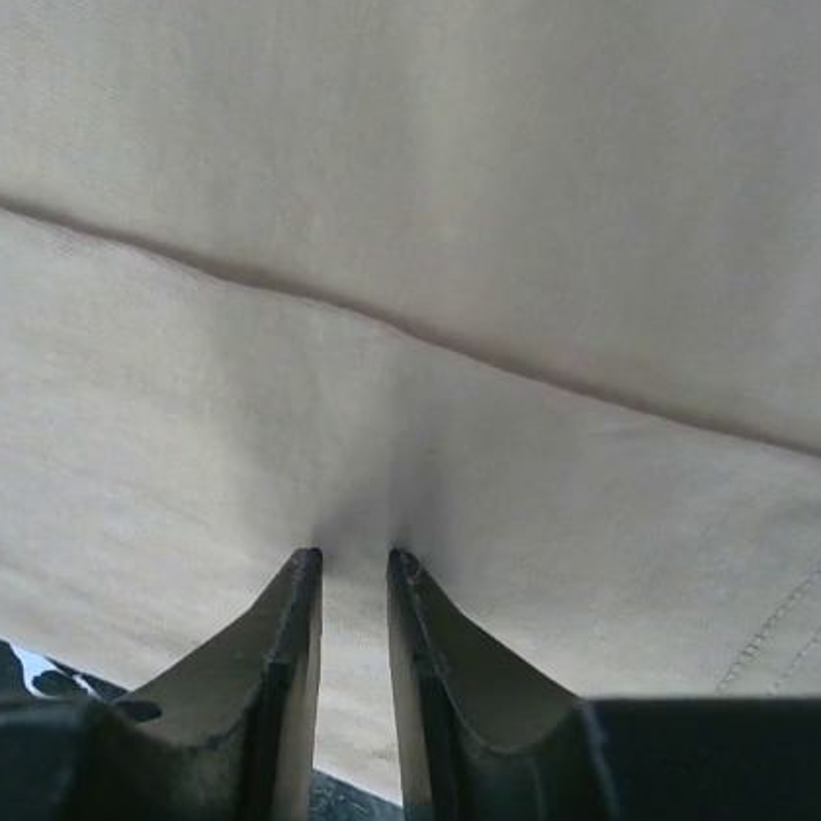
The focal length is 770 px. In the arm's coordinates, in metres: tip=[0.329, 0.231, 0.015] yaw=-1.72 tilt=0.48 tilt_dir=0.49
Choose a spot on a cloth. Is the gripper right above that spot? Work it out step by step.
Cloth: pixel (129, 296)
Where the gripper would land: (356, 562)
Offset right in the picture ≈ -0.040 m
Offset up in the picture ≈ 0.051 m
Picture right, in the arm's axes = (cos(yaw), sin(yaw)) = (cos(-1.72), sin(-1.72)) = (-0.149, -0.989)
Picture up, in the arm's axes = (-sin(yaw), cos(yaw)) = (0.989, -0.149)
Move = offset right × picture right + offset up × picture up = -0.040 × (-0.149, -0.989) + 0.051 × (0.989, -0.149) = (0.056, 0.032) m
Goal = tip + move = (0.329, 0.231) + (0.056, 0.032) = (0.385, 0.263) m
Length of the move = √(0.056² + 0.032²) = 0.064 m
Lined up (within 0.02 m)? 0.064 ≥ 0.02, so no
